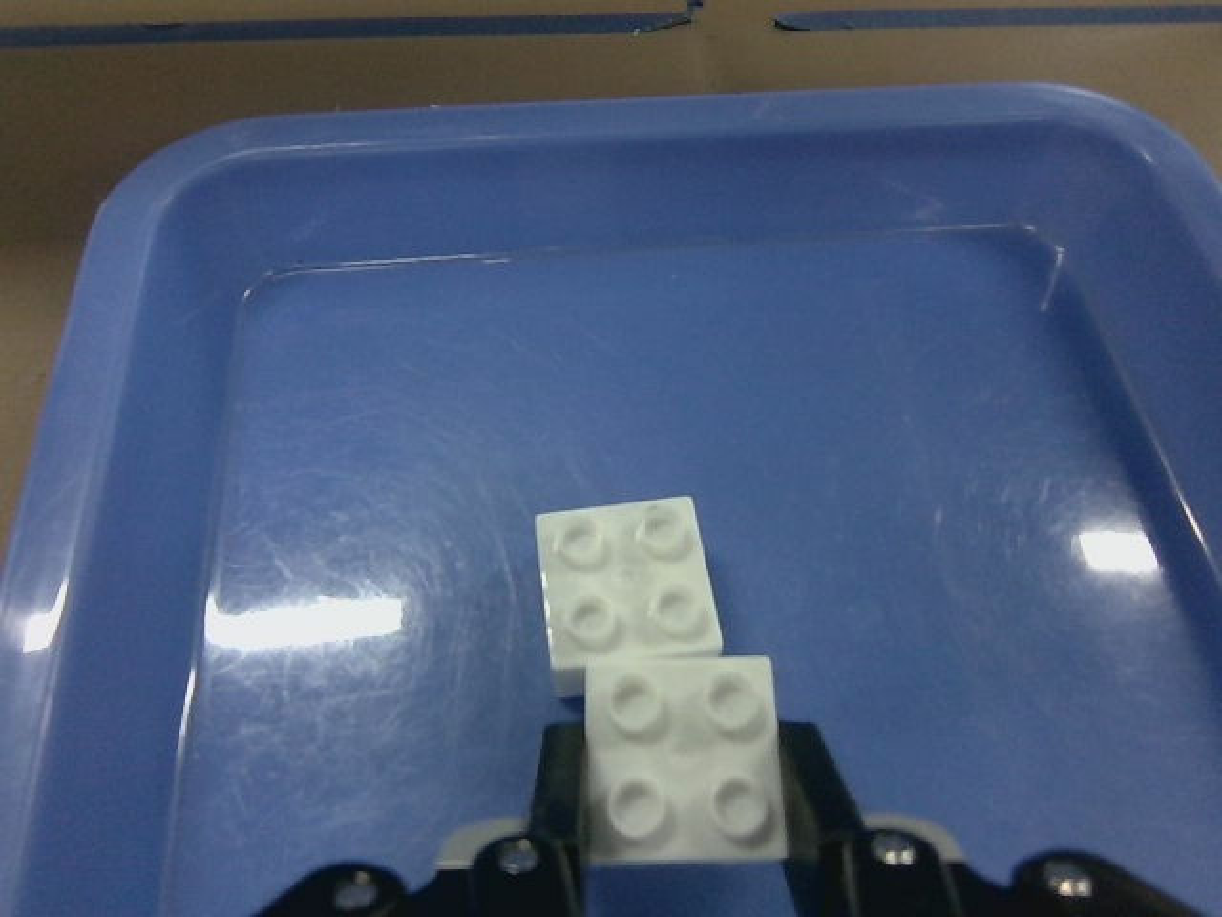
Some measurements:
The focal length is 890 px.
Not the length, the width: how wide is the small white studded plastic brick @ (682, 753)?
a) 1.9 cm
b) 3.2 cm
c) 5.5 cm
b

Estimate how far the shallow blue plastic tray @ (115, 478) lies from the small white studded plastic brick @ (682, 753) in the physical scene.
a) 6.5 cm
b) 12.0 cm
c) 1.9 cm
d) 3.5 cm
b

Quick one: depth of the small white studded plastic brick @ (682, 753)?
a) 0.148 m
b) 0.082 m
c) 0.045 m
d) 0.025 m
a

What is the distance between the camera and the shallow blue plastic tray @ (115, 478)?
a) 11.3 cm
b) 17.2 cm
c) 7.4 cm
b

